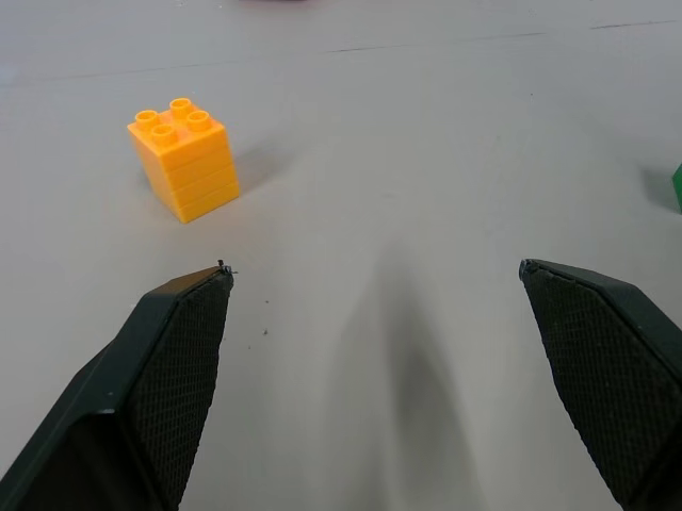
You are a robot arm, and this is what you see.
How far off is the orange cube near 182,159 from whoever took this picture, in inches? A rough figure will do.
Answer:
7 inches
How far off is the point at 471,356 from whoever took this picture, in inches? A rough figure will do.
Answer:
6 inches
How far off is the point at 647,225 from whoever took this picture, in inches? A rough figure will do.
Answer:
8 inches
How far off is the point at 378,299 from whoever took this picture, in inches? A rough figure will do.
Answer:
6 inches
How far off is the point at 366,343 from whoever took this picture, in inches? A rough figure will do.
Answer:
6 inches
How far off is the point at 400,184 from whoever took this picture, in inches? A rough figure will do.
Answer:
8 inches
